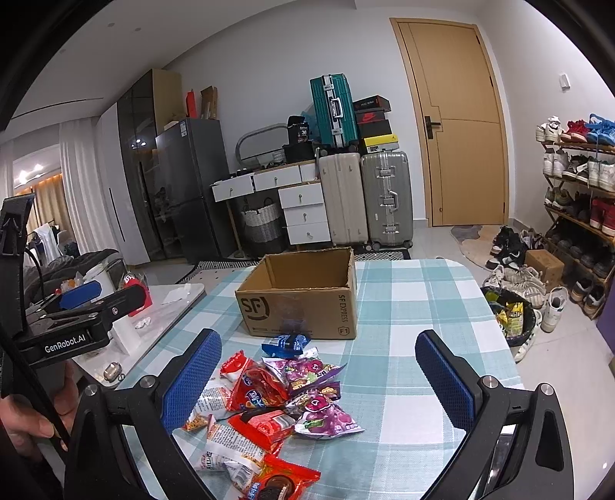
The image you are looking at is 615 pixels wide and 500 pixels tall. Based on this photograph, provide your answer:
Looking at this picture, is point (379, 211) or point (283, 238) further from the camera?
point (283, 238)

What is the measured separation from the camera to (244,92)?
196.1 centimetres

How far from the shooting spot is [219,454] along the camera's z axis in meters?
0.18

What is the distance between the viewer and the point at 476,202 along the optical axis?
2.01 m

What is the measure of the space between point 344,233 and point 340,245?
11.7cm

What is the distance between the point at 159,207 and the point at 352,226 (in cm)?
229.7

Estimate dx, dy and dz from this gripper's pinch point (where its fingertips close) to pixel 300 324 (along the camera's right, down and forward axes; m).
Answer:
(-0.033, 0.067, 0.285)

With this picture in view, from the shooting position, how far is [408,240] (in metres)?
1.85

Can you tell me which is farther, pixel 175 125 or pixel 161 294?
pixel 175 125

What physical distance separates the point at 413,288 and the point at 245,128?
245.6 centimetres

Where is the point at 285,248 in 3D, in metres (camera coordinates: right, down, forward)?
(-0.317, -0.169, 2.283)

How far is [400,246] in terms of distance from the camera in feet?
6.26

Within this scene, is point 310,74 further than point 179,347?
Yes

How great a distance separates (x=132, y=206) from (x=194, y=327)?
10.188ft

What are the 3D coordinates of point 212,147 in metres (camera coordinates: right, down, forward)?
(-1.112, -1.251, 2.099)

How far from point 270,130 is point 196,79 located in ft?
4.47

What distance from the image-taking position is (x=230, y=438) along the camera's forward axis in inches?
8.13

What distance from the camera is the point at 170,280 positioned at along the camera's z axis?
84.62 inches

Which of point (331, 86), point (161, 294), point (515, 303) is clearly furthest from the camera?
point (331, 86)

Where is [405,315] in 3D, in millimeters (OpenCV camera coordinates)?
(173, 97, 434)

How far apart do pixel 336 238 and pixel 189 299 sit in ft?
4.54

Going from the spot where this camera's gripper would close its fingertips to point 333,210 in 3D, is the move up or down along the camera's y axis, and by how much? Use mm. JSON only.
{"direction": "up", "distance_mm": 492}

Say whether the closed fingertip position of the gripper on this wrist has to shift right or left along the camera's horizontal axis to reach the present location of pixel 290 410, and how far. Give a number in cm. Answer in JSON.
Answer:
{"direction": "left", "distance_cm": 3.5}

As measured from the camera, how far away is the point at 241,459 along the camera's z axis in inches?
7.11

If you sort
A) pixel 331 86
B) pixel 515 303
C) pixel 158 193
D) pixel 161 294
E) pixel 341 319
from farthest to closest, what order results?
pixel 158 193 → pixel 331 86 → pixel 161 294 → pixel 515 303 → pixel 341 319

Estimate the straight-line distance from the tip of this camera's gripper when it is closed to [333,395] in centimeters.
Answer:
20.3

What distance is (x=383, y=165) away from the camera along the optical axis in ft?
5.30
